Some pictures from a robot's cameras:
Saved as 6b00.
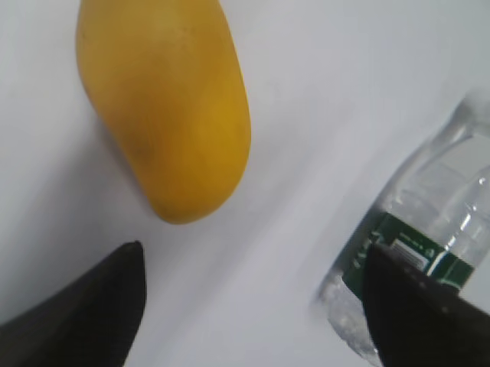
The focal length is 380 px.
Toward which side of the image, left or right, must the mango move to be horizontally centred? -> right
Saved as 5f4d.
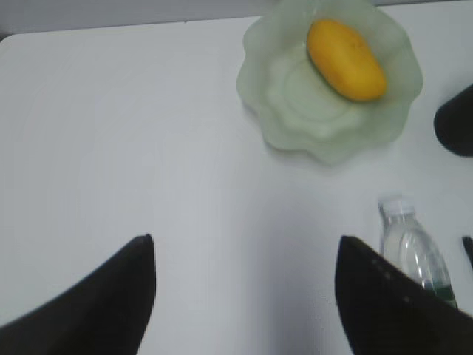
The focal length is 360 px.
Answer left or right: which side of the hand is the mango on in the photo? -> right
